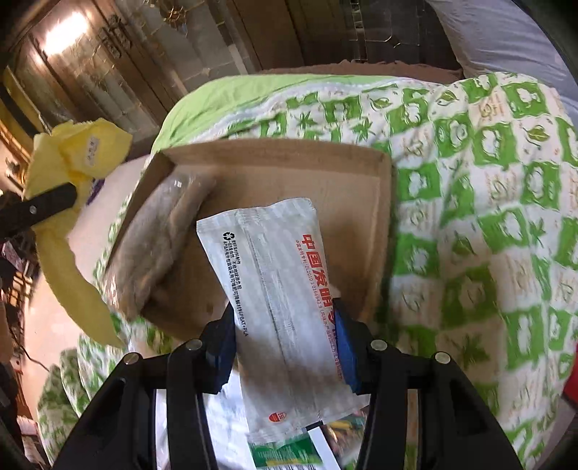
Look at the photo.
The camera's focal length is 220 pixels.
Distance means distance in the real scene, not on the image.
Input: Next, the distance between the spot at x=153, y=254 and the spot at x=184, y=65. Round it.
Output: It's about 115 centimeters.
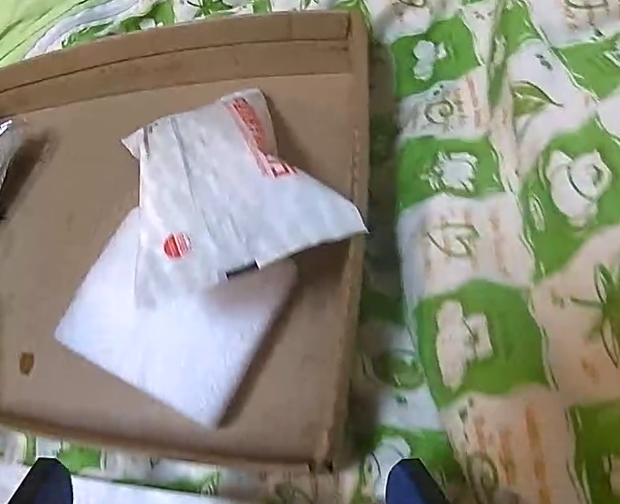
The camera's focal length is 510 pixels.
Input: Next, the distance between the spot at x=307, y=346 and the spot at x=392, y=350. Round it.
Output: It's about 3 centimeters.
